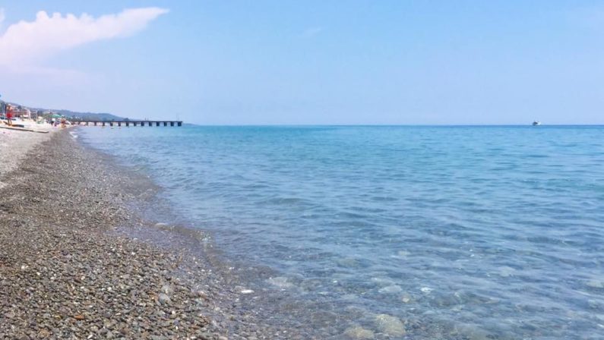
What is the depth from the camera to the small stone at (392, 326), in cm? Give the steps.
Opposite edges: (375, 321), (405, 329)
True size across the view ≈ 39.8 cm
Apparent size = √((405 − 375)² + (329 − 321)²) = 31 px
Focal length ≈ 450 px
Depth = focal length × true size / apparent size = 450 × 39.8 / 31 = 577.7 cm
